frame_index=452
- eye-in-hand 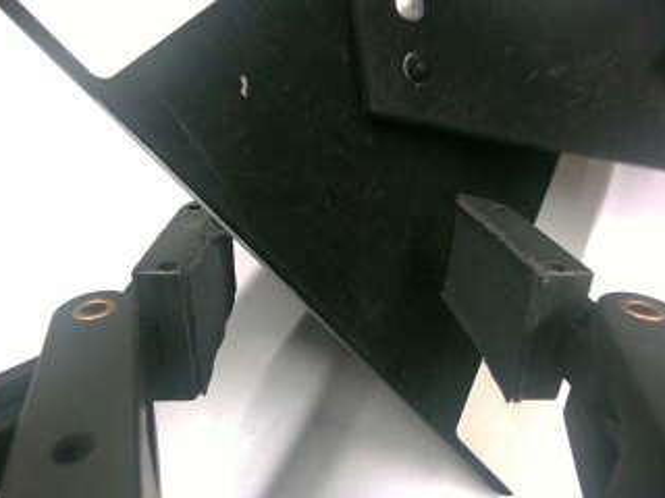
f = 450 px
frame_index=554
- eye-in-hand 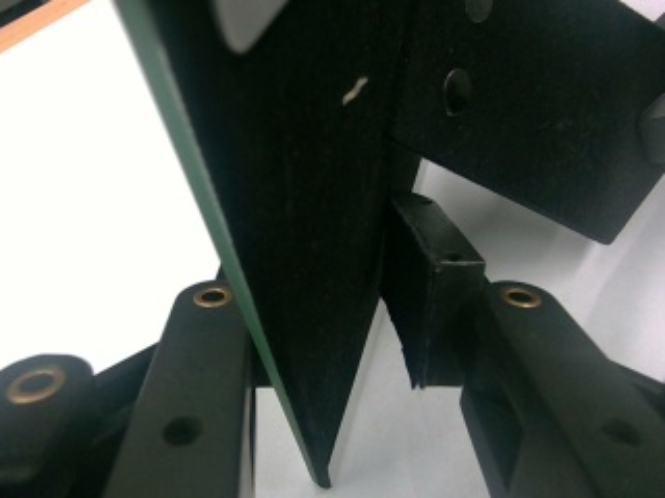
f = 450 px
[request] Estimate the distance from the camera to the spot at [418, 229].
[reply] Estimated at 8.7 centimeters.
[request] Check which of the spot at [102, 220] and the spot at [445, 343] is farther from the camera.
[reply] The spot at [102, 220] is more distant.
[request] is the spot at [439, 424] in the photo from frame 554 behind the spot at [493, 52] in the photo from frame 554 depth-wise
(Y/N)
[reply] Y
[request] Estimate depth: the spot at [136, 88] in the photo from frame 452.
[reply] Roughly 9.0 centimeters.
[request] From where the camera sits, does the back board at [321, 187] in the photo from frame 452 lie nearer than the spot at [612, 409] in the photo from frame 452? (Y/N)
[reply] N
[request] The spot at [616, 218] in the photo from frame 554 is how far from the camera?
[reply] Around 15.4 centimeters.
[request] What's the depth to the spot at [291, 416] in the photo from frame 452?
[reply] The spot at [291, 416] in the photo from frame 452 sits about 12.1 centimeters away.
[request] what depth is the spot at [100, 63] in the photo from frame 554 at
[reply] I'd estimate 28.7 centimeters.
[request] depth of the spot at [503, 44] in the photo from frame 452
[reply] 12.1 centimeters from the camera.
